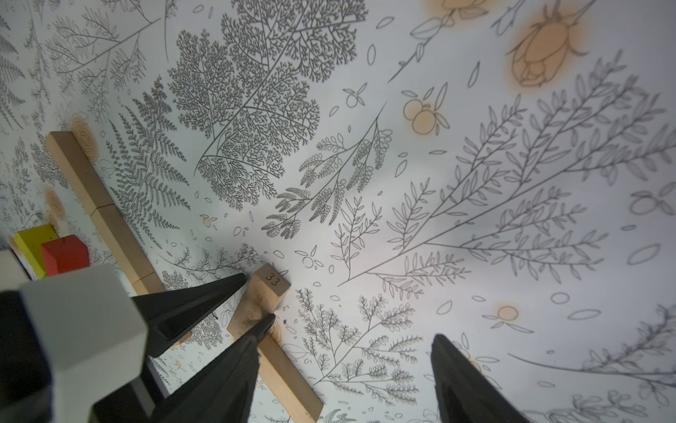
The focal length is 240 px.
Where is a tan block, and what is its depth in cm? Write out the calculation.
Position in the image: (62, 144)
Edges: (66, 177), (89, 163)
Apparent size = √((89 − 66)² + (177 − 163)²) = 27 px
Real size ≈ 2.5 cm
Depth = focal length × real size ÷ apparent size = 240 × 2.5 ÷ 27 = 22.2 cm
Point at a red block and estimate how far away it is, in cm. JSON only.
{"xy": [64, 251], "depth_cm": 28.9}
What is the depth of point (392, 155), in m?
0.119
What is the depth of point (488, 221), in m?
0.111
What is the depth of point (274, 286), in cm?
16.9
